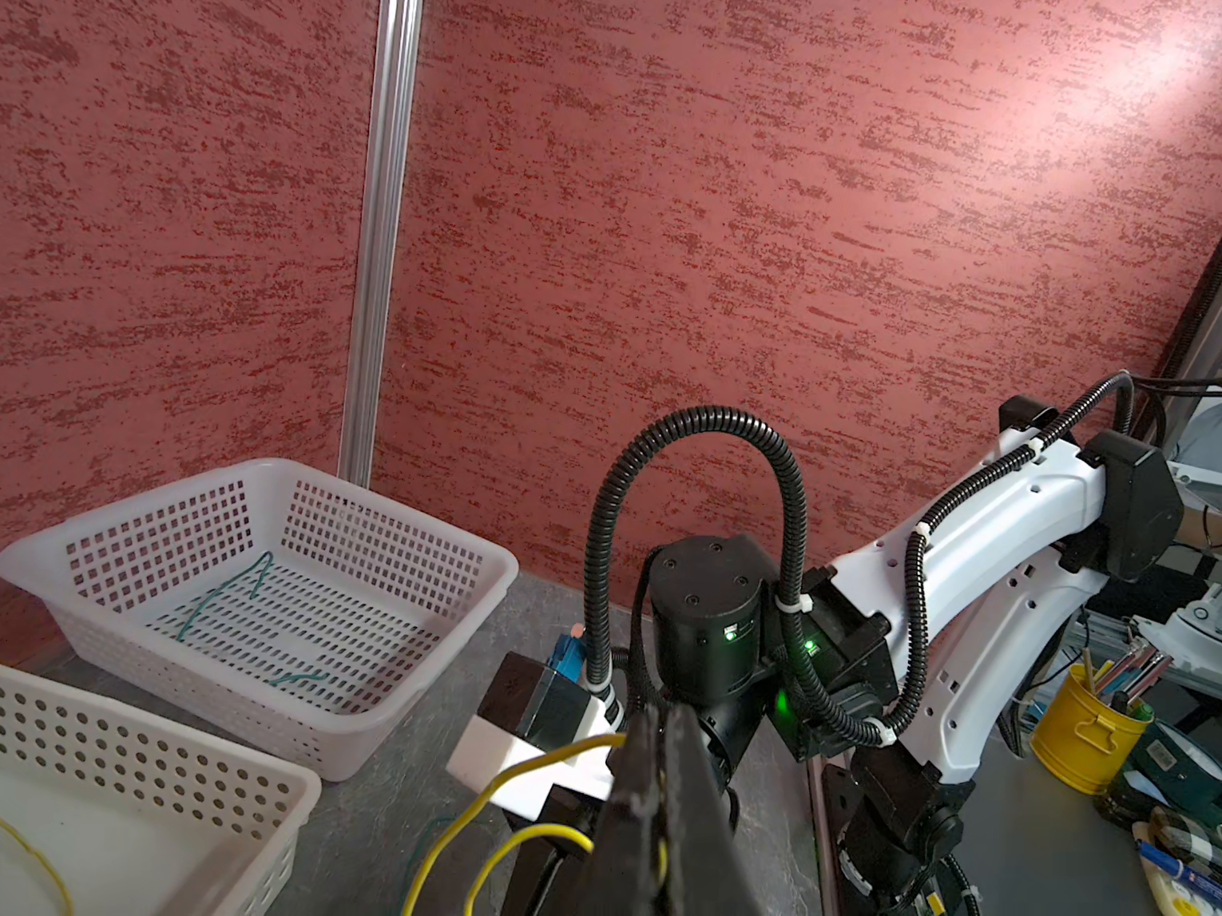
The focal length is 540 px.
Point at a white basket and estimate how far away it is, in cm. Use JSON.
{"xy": [376, 594], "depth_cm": 63.2}
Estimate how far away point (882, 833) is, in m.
0.452
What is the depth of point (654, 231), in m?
0.699
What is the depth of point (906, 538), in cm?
35.6
